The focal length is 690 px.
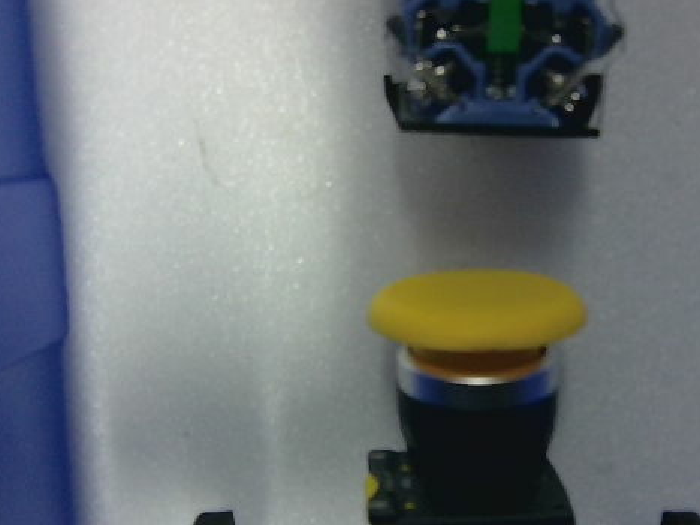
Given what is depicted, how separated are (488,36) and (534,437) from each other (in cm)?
6.8

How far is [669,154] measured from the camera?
0.14 m

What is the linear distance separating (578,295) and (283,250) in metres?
0.06

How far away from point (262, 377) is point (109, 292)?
3.6 cm

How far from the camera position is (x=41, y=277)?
0.455ft

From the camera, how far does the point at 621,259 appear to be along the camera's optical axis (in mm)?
141

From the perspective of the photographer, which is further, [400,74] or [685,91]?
[685,91]

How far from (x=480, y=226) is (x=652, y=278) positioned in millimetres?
38

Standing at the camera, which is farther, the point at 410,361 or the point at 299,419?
the point at 299,419

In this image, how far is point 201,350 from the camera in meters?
0.15

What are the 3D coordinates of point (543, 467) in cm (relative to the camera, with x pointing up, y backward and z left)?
(-3.9, -12.9, -3.7)

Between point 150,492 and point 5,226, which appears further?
point 150,492

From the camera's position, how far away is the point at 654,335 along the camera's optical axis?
0.470ft

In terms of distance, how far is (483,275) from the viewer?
0.14 metres

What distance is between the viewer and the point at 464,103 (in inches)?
4.32

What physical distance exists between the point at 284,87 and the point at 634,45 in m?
0.07

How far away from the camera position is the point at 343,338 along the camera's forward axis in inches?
5.80

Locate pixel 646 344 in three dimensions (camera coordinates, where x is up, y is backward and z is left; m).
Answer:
(-0.018, -0.144, -0.063)

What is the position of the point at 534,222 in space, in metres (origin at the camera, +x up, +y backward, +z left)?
(0.008, -0.141, -0.038)

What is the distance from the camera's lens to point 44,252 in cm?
14.0

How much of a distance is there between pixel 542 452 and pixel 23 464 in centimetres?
9.8
